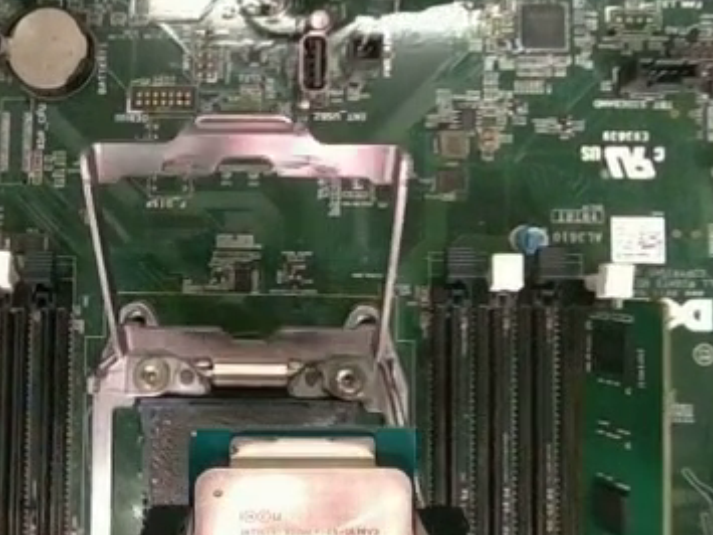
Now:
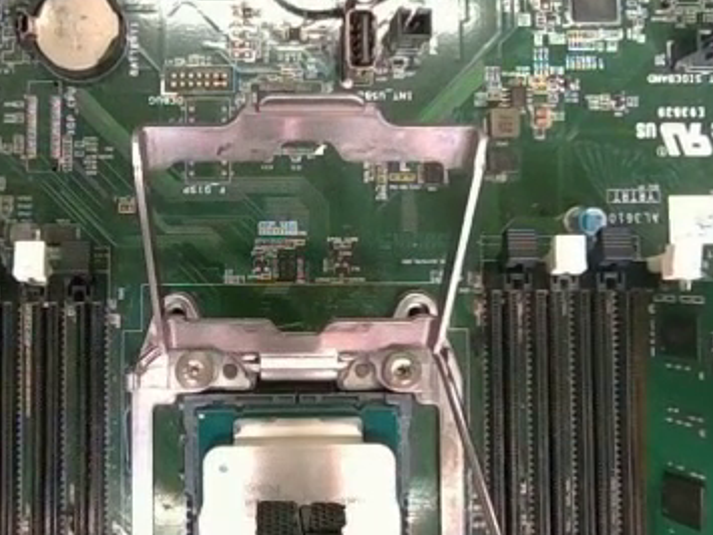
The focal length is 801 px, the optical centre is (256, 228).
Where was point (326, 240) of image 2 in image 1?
[280, 253]
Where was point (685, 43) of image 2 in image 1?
[630, 70]
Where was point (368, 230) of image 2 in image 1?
[321, 244]
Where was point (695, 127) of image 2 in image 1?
[639, 151]
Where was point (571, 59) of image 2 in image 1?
[520, 84]
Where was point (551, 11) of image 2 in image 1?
[502, 37]
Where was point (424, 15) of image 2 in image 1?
[377, 40]
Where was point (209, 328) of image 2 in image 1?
[165, 335]
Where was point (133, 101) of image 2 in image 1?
[100, 118]
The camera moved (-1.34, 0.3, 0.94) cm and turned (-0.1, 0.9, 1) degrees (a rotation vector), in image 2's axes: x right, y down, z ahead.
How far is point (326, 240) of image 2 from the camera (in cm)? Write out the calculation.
In image 1: (280, 253)
Lens distortion: small
With the camera's turn undone = (280, 253) rotated by (0.1, -0.9, -1) degrees = (268, 251)
Disparity in x = 268 − 326 = -58 px
Pixels from centre = 268 − 256 = 12 px
Depth = (focal length × move right − pixels from centre × move ahead) ÷ disparity = (801 × (-1.34) − 12 × 0.94) ÷ (-58) = (-1073.34 − 11.28) ÷ (-58) = -1084.62 ÷ (-58) = 18.7 cm
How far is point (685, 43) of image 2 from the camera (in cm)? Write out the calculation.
In image 1: (630, 70)
Lens distortion: small
With the camera's turn undone = (630, 70) rotated by (0.1, -0.9, -1) degrees = (612, 63)
Disparity in x = 612 − 685 = -73 px
Pixels from centre = 612 − 256 = 356 px
Depth = (focal length × move right − pixels from centre × move ahead) ÷ disparity = (801 × (-1.34) − 356 × 0.94) ÷ (-73) = (-1073.34 − 334.64) ÷ (-73) = -1407.98 ÷ (-73) = 19.3 cm
